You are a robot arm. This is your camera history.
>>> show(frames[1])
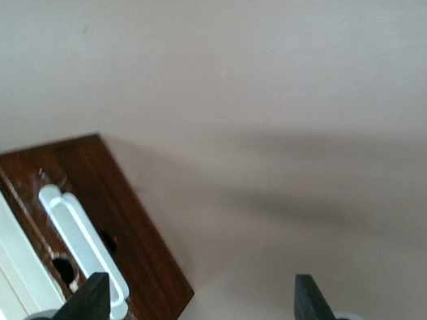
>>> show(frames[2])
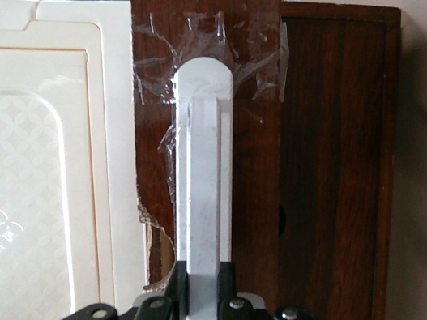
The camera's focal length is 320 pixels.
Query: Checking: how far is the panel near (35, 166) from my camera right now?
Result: 9.7 inches.
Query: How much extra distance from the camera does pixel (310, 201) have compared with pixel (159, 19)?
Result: 4.4 inches.
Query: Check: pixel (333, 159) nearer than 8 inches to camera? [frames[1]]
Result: No.
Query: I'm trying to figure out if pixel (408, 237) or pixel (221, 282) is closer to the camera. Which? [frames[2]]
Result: Pixel (221, 282).
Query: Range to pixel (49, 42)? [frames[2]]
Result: 9.2 inches.
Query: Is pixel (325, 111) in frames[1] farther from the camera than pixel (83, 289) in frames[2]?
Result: Yes.
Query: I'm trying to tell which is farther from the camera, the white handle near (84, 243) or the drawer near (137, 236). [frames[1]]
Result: The drawer.
